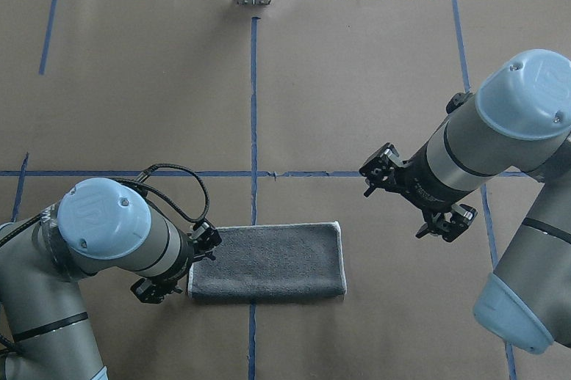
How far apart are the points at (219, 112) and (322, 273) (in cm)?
35.6
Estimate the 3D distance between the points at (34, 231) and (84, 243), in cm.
6.4
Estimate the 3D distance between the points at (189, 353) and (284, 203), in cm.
29.4
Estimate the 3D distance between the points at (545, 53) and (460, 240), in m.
0.469
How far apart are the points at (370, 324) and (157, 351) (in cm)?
33.3
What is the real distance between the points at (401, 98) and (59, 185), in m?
0.634
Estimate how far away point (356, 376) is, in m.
0.782
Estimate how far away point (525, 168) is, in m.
0.472
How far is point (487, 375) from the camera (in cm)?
78.2
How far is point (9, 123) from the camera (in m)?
0.931
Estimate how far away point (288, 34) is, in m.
1.009
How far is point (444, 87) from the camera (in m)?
0.968
